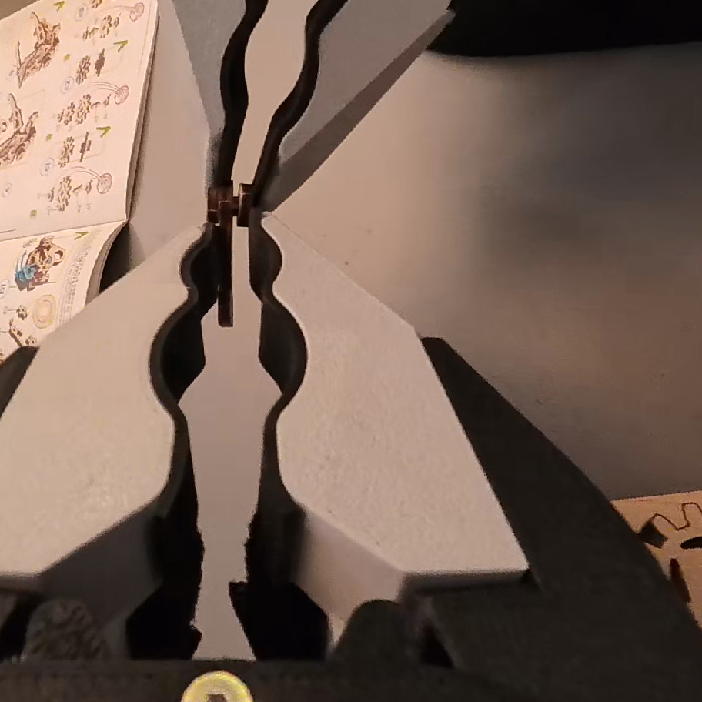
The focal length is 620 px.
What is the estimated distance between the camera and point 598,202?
18.0 centimetres

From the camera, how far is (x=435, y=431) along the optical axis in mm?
85

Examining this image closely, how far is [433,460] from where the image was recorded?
3.20 inches

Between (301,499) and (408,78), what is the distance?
0.177 metres

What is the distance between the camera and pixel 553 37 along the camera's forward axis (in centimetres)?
18.4

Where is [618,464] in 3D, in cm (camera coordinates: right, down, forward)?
(6.2, 2.6, 16.9)

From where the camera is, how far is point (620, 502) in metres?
0.165

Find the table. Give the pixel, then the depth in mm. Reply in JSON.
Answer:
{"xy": [618, 221], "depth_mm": 177}

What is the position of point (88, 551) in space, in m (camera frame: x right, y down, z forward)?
(-0.029, 0.021, 0.065)

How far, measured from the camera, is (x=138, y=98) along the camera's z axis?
26.5 cm

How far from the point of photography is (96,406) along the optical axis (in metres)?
0.081

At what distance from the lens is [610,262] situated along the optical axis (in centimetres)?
17.7
